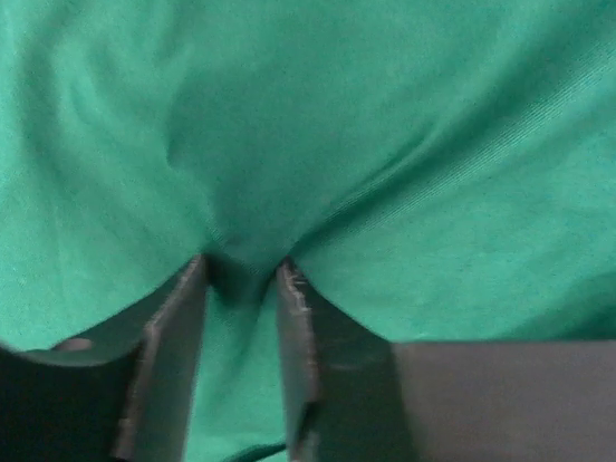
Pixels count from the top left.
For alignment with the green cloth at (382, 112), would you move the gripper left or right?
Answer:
For the green cloth at (382, 112), it's right.
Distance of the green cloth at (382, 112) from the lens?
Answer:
Somewhere near 125 millimetres.
